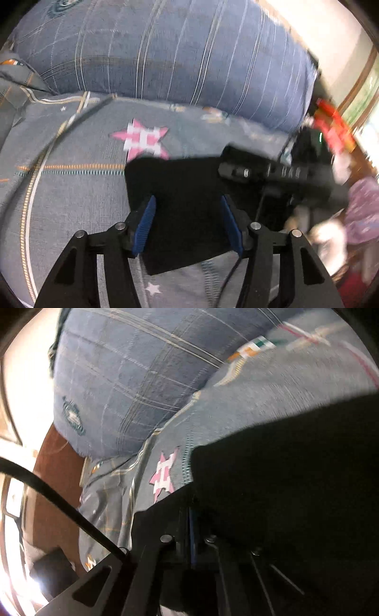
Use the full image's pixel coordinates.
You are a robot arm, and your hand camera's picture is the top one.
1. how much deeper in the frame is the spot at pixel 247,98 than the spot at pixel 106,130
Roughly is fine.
23 cm
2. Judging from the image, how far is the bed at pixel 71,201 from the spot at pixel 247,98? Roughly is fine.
52 cm
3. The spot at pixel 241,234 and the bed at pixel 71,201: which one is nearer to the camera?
the spot at pixel 241,234
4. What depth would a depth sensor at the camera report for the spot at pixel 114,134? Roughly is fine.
20 cm
